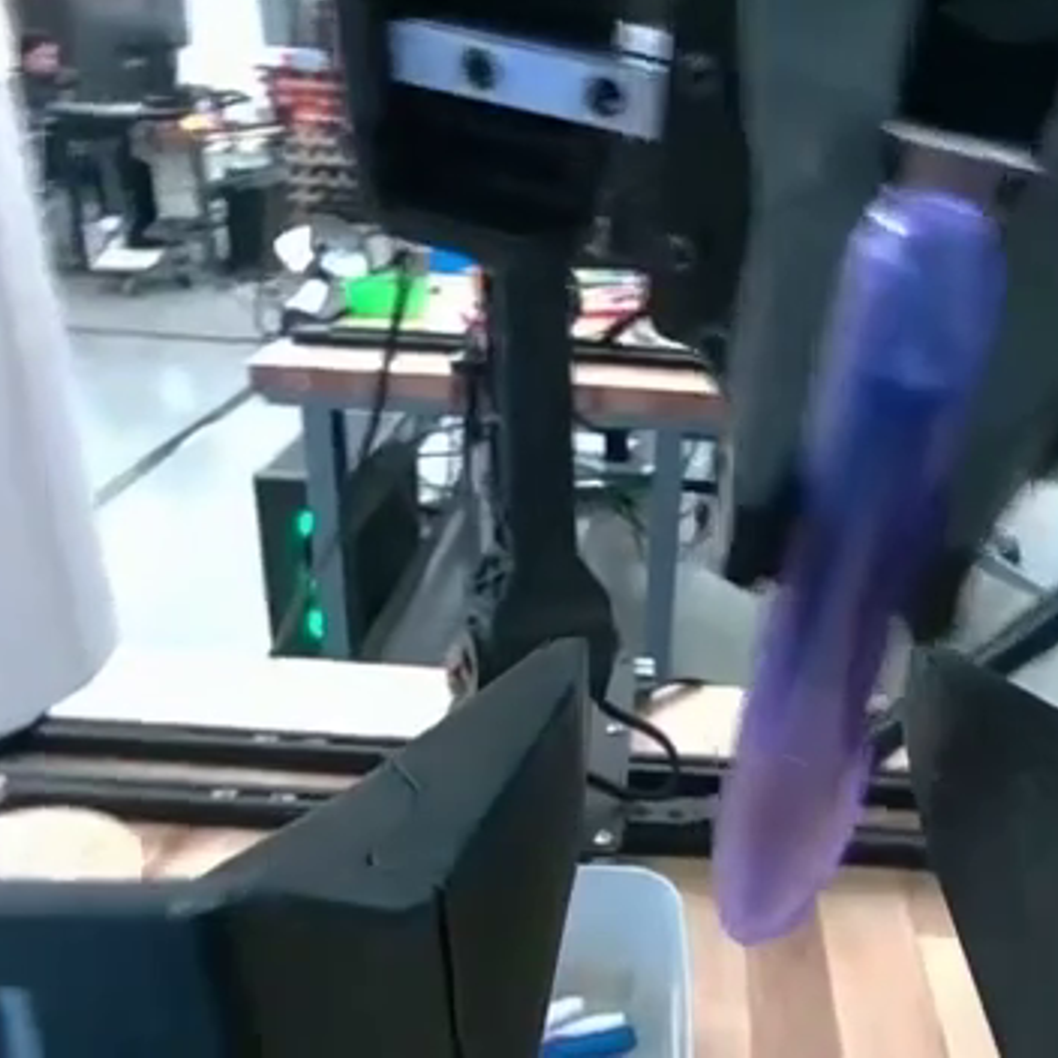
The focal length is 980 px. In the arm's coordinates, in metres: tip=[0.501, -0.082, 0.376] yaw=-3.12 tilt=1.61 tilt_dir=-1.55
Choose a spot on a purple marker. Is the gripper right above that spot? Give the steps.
Purple marker: pixel (921, 296)
Spot straight below the gripper: (767, 697)
Offset right in the image ≈ 0.009 m
Offset up in the image ≈ -0.008 m, after correcting for the viewing angle (in raw pixels, the point is above the landing spot)
Image right, in the arm's axes = (cos(yaw), sin(yaw)) = (cos(-3.12), sin(-3.12)) = (-1.000, -0.022)
Image up, in the arm's axes = (-sin(yaw), cos(yaw)) = (0.022, -1.000)
Move = offset right × image right + offset up × image up = 0.009 × (-1.000, -0.022) + (-0.008) × (0.022, -1.000) = (-0.009, 0.008) m
Goal = tip + move = (0.501, -0.082) + (-0.009, 0.008) = (0.492, -0.074) m
Distance to move = √((-0.009)² + 0.008²) = 0.012 m
Lined up (within 0.02 m)? 0.012 < 0.02, so yes
